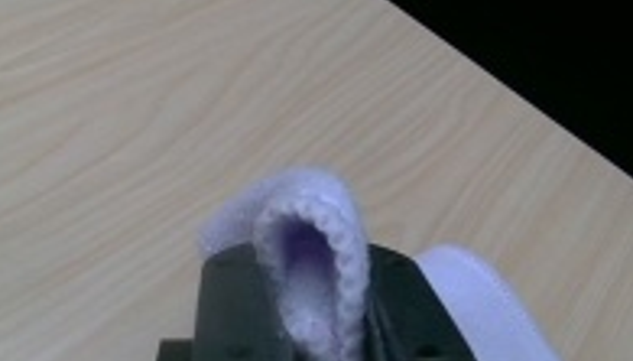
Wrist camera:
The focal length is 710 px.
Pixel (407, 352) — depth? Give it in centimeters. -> Pixel (407, 352) lies at roughly 7.8 centimeters from the camera.
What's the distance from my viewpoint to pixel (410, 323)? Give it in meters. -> Pixel (410, 323) lies at roughly 0.085 meters from the camera.
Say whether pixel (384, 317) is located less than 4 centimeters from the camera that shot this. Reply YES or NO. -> NO
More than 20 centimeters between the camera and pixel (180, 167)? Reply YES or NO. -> YES
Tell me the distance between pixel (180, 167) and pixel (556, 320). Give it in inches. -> Pixel (556, 320) lies at a distance from pixel (180, 167) of about 7.9 inches.
